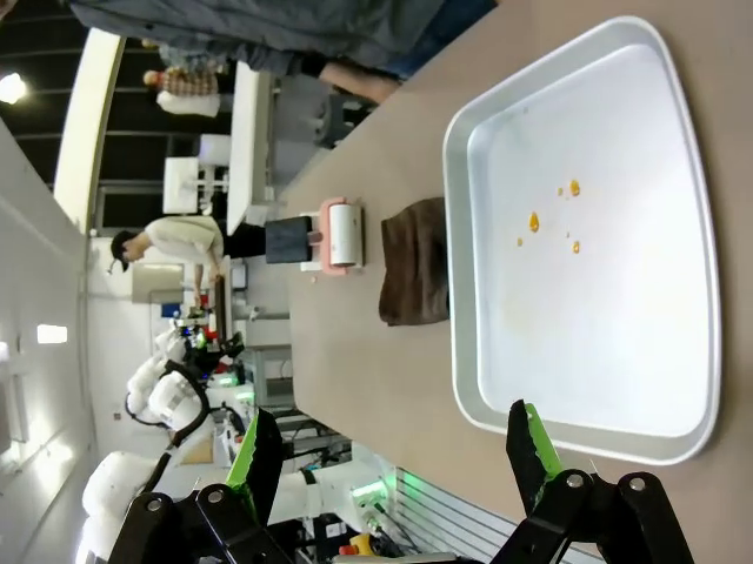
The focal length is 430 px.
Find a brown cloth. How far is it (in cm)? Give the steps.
Position in the image: (414, 296)
Edges: (410, 205), (414, 324)
Span in the image = √((414 − 410)² + (324 − 205)²) = 119 px
Physical span ≈ 16.3 cm
Depth = focal length × physical span / span in the image = 430 × 16.3 / 119 = 58.9 cm
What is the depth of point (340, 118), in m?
2.146
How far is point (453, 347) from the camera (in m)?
0.475
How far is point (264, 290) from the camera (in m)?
4.782
